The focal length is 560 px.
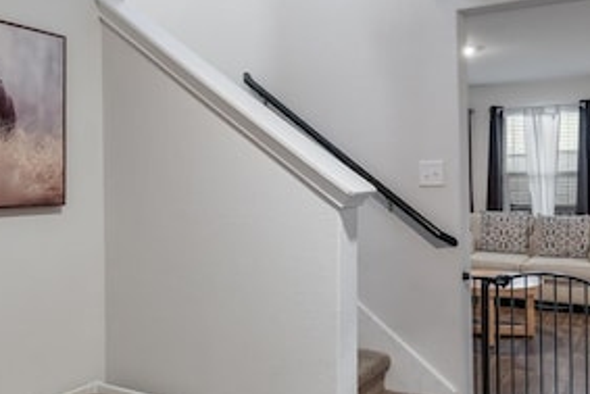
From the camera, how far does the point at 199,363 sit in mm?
1916

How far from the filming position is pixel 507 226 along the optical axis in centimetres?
616

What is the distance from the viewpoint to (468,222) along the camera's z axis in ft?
8.96

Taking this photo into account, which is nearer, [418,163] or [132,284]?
[132,284]

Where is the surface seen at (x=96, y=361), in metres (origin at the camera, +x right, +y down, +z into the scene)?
(-0.74, 0.62, 2.16)

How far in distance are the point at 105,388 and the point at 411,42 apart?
202cm

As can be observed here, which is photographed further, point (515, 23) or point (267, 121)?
point (515, 23)

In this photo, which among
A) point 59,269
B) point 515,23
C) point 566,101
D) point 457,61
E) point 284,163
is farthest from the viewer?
point 566,101

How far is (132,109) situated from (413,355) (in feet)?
5.69

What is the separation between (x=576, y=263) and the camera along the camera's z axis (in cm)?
550

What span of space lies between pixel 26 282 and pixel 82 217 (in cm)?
31

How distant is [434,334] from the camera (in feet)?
8.76

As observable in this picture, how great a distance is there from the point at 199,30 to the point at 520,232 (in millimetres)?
4336

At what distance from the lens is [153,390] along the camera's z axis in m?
2.03

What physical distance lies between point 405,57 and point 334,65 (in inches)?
15.3

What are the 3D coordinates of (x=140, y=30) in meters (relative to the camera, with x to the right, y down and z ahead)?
(-0.55, -0.60, 2.03)

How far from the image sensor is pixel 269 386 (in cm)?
176

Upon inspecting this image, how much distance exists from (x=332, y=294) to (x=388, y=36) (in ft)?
5.32

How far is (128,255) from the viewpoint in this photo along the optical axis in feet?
6.94

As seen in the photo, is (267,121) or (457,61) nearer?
(267,121)

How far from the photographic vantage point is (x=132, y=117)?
209cm

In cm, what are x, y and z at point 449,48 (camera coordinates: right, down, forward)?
(74, -71, 262)

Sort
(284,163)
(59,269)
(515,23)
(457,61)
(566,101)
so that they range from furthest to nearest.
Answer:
(566,101) > (515,23) > (457,61) > (59,269) > (284,163)
